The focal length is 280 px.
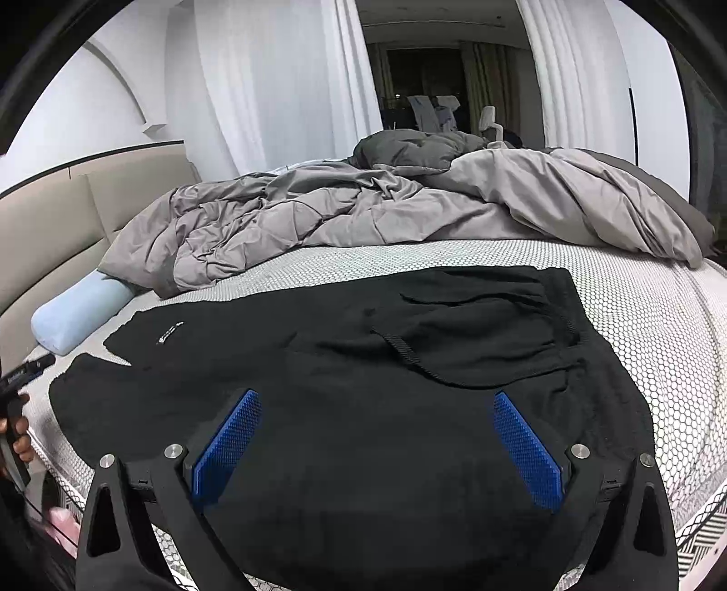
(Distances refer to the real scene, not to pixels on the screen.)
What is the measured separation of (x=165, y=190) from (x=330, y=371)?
78.37 inches

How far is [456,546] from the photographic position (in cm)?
10.5

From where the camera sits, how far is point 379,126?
150.4 cm

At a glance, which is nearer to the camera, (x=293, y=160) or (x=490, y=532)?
(x=490, y=532)

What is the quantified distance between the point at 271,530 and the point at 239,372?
0.19 metres

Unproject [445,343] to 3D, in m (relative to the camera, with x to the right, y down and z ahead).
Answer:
(0.067, 0.029, 0.254)

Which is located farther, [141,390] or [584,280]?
[584,280]

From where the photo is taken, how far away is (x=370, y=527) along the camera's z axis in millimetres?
126

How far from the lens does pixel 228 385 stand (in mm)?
263

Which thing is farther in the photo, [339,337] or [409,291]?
[409,291]

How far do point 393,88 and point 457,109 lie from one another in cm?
91.8

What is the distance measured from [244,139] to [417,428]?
6.881ft

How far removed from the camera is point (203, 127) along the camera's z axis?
1467 mm

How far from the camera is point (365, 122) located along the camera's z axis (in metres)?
1.49

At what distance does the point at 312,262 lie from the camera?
0.63 m

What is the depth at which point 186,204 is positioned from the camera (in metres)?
0.79

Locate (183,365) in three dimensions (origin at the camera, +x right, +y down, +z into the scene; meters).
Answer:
(-0.250, 0.071, 0.306)

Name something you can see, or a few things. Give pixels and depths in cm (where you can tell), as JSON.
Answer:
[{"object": "drawstring", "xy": [405, 353], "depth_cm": 23.9}, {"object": "bed", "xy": [659, 328]}]
